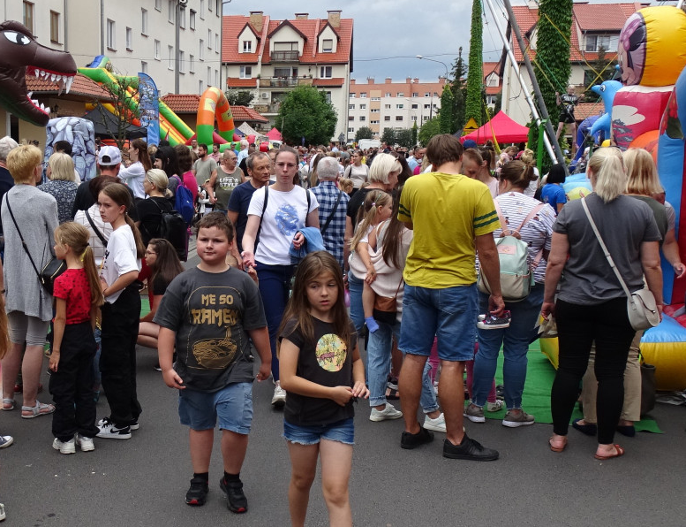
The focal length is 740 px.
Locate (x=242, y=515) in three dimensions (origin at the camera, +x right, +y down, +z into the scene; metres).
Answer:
(-0.52, 1.31, 3.86)

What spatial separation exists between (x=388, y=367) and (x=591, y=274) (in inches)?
64.2

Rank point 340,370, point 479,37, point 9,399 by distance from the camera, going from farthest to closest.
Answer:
point 479,37, point 9,399, point 340,370

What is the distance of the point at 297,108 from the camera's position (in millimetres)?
59318

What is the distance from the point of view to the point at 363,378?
3.20 m

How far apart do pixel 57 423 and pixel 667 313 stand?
5.02 m

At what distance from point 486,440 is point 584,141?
12.7m

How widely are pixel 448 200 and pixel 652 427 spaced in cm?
232

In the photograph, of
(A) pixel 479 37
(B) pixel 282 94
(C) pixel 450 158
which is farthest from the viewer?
(B) pixel 282 94

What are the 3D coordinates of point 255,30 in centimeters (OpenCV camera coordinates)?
(-921, -2460, 7874)

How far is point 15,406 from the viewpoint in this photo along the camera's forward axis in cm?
557

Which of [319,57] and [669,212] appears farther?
[319,57]

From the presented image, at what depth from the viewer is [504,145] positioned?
23221 mm

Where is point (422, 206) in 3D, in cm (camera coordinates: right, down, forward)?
(50, -36, 462)

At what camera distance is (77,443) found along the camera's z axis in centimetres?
480

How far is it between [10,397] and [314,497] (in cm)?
271

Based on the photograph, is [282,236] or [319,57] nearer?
[282,236]

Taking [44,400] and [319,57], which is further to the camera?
[319,57]

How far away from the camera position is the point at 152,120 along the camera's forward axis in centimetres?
2096

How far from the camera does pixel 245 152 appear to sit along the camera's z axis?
1634 centimetres

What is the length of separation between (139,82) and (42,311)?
58.1 feet

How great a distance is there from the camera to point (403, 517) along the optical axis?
384 cm

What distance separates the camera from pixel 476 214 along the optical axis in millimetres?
4521
